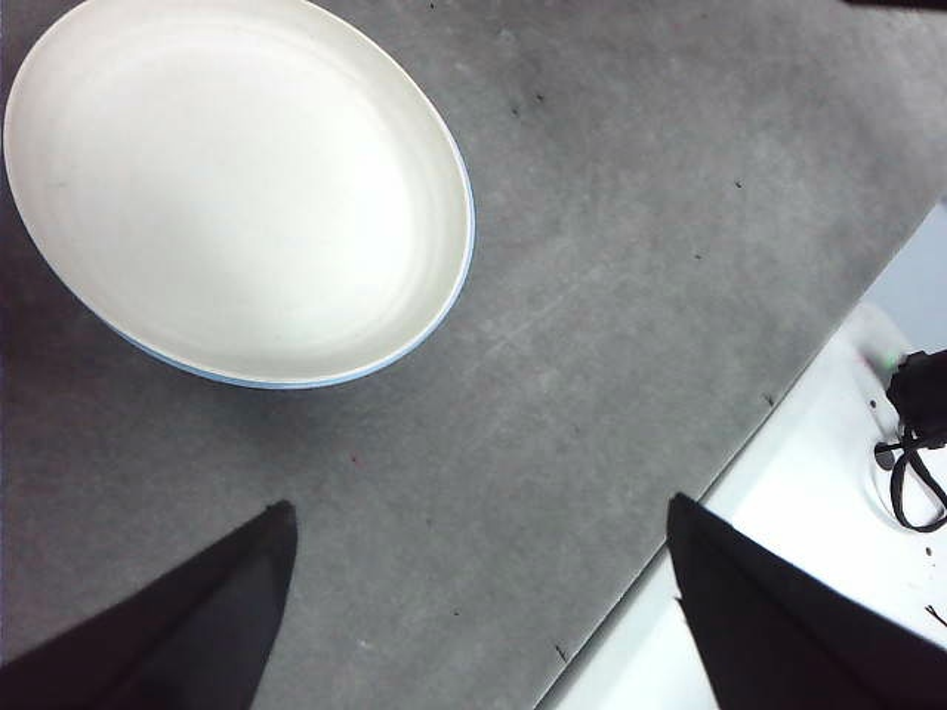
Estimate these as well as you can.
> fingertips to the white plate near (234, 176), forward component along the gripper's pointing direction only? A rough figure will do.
23 centimeters.
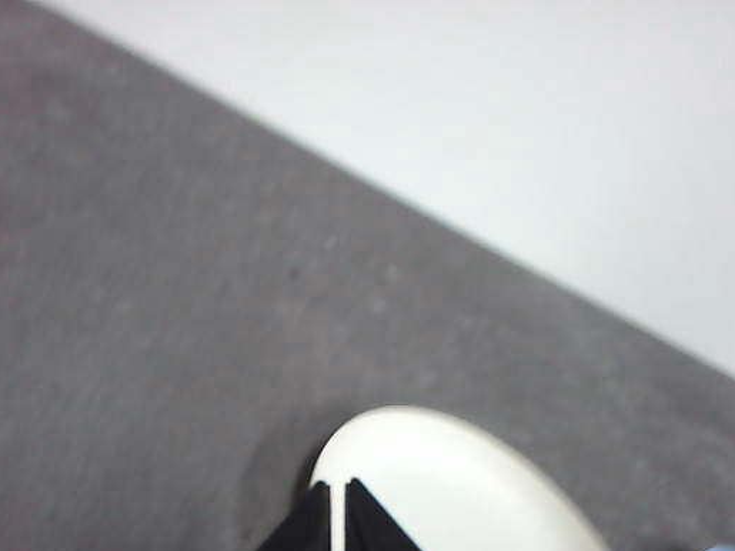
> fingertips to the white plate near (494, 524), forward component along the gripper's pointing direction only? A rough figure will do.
22 centimeters.
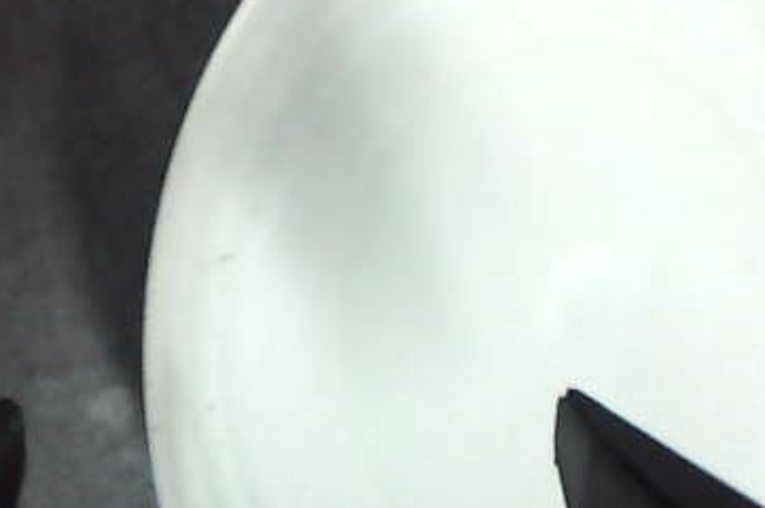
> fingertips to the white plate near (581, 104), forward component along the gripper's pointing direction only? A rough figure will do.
10 centimeters.
